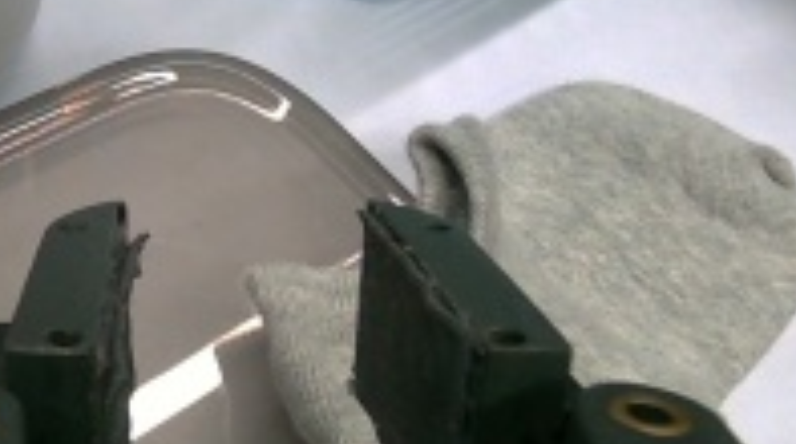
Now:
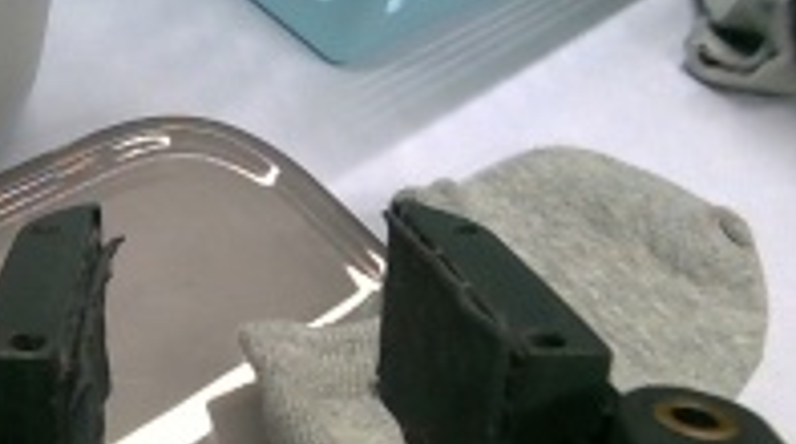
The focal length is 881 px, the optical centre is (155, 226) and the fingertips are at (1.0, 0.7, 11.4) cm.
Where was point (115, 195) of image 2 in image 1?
[122, 132]
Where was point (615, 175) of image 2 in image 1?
[650, 111]
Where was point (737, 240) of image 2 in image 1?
[779, 179]
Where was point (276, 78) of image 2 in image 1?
[293, 10]
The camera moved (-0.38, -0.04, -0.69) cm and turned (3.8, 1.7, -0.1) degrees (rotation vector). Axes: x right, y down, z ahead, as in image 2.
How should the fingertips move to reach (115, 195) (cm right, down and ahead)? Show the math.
In image 1: (122, 132)
Lens distortion: small
With the camera's turn undone = (122, 132) rotated by (-3.8, -1.7, 0.1) degrees = (96, 191)
Disparity in x = 96 - 115 = -19 px
Pixels from centre = 96 - 155 = -59 px
Depth = (focal length · move right - pixels from centre · move ahead) / disparity = (881 · (-0.38) - (-59) · (-0.69)) / (-19) = (-334.78 - 40.71) / (-19) = -375.49 / (-19) = 19.8 cm
Right of the camera = (x - centre x) · depth / focal length = (115 - 155) · 19.8 / 881 = -0.9 cm
Down from the camera = (y - centre y) · depth / focal length = (195 - 226) · 19.8 / 881 = -0.7 cm
Offset = (right, down, depth) - fingertips = (-0.9, -0.7, 19.8) - (1.0, 0.7, 11.4) = (-1.9, -1.4, 8.4) cm
If I closed now, would that point be between the fingertips? no
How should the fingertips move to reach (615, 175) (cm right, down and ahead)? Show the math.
In image 1: (650, 111)
Lens distortion: small
With the camera's turn undone = (650, 111) rotated by (-3.8, -1.7, 0.1) degrees = (613, 172)
Disparity in y = 172 - 175 = -3 px, too small to triangulate
Depth ≈ 22.1 cm
Right of the camera = (x - centre x) · depth / focal length = (615 - 155) · 22.1 / 881 = 11.5 cm
Down from the camera = (y - centre y) · depth / focal length = (175 - 226) · 22.1 / 881 = -1.3 cm
Offset = (right, down, depth) - fingertips = (11.5, -1.3, 22.1) - (1.0, 0.7, 11.4) = (10.5, -2.0, 10.7) cm
If I closed now, would that point be between the fingertips? no
